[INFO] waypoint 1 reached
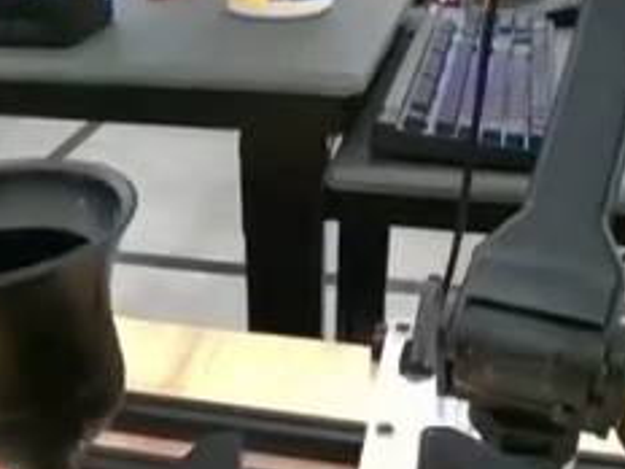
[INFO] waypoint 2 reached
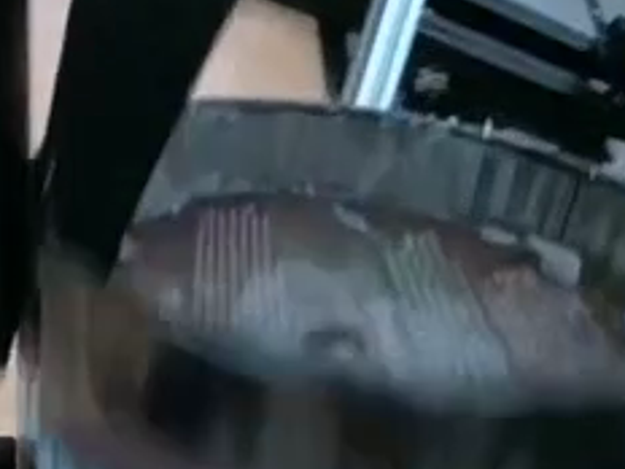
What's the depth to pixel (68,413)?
About 0.070 m
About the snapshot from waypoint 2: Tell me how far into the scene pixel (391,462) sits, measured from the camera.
About 0.060 m
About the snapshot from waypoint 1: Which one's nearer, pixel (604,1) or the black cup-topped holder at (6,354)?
The black cup-topped holder at (6,354)
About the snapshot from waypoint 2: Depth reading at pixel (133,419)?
About 0.065 m
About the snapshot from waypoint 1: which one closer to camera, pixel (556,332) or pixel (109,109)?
Pixel (556,332)
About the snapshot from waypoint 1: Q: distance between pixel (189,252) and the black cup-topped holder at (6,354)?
About 2.466 m
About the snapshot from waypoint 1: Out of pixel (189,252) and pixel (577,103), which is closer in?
Pixel (577,103)
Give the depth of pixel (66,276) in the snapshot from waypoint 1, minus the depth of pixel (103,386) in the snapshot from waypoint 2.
0.022 m
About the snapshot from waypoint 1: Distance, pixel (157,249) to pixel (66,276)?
About 2.482 m
